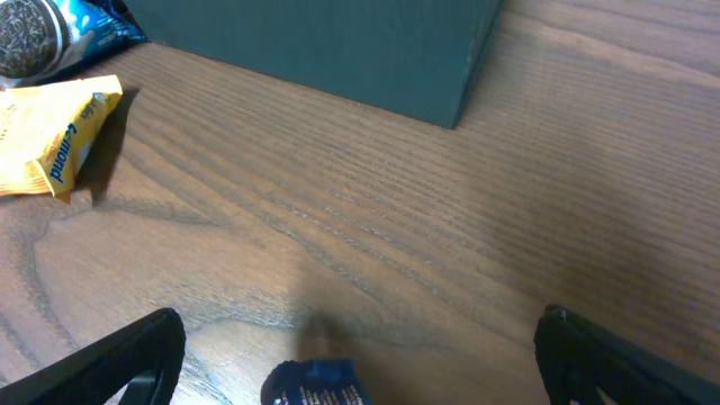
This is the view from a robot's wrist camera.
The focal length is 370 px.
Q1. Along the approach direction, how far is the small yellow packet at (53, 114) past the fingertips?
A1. 0.105 meters

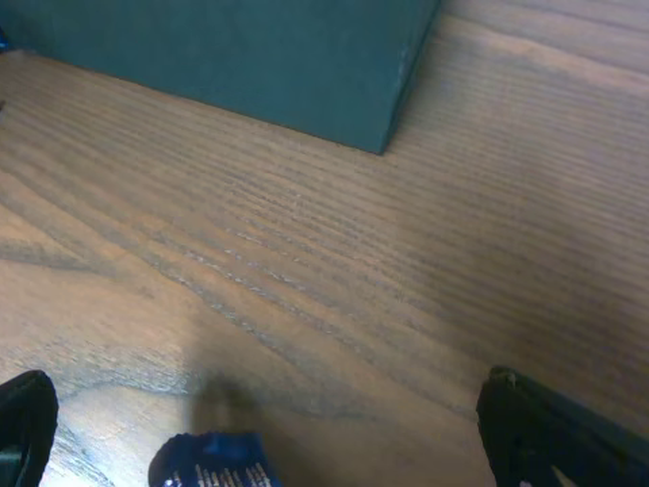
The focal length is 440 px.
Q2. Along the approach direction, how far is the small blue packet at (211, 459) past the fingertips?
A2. 0.011 meters

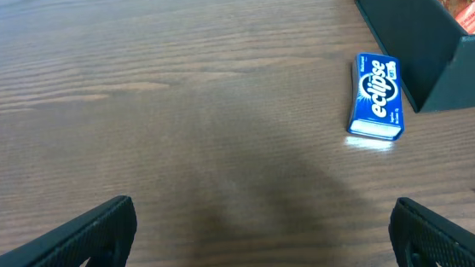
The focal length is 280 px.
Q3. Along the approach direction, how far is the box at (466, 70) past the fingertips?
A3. 0.120 meters

